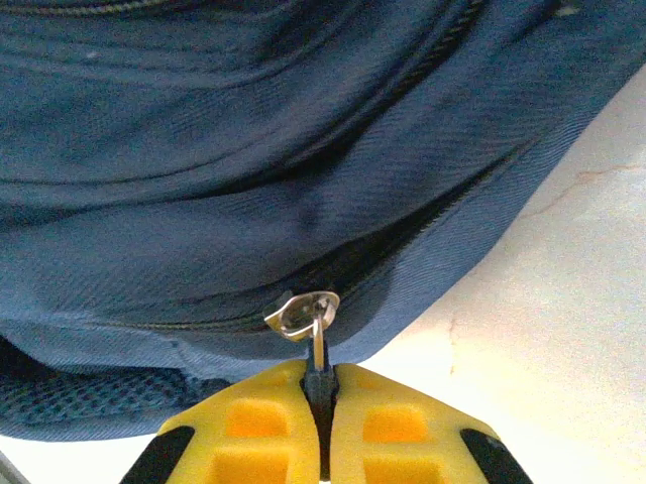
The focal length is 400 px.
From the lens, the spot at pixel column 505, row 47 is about 95 millimeters away.
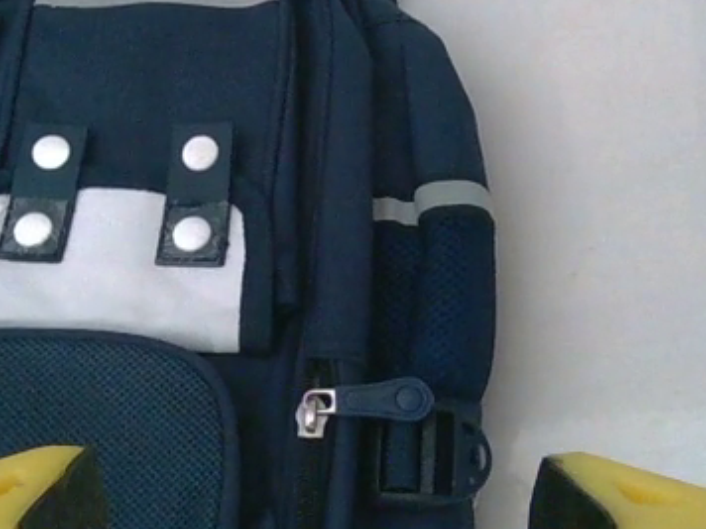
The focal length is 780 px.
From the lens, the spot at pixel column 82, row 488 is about 89 millimeters away.
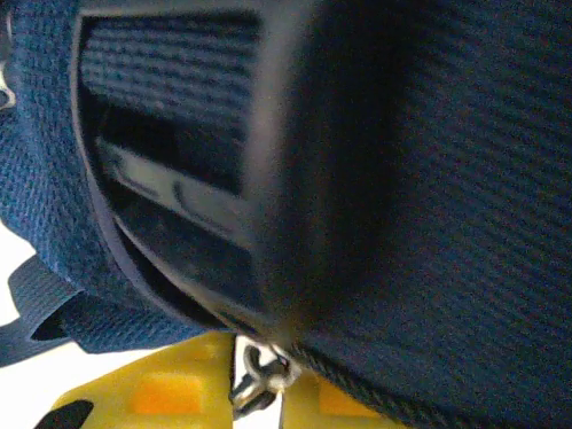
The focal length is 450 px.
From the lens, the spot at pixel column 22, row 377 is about 247 millimeters away.
